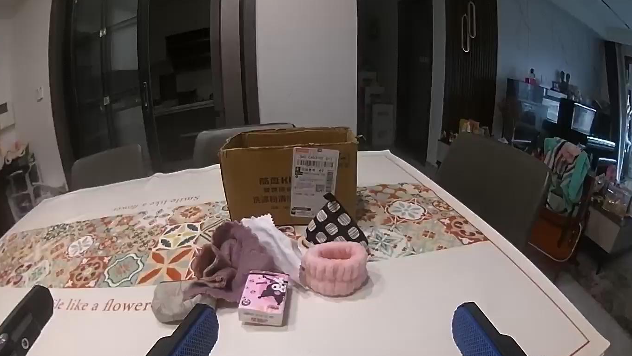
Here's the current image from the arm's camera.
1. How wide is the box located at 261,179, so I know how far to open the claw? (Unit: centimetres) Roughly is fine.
Roughly 23 centimetres
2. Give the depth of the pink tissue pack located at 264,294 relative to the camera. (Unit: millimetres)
Roughly 316 millimetres
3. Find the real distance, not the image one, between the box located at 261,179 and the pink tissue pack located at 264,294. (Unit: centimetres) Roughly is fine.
Roughly 21 centimetres
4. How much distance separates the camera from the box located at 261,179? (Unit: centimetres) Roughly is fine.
Roughly 46 centimetres
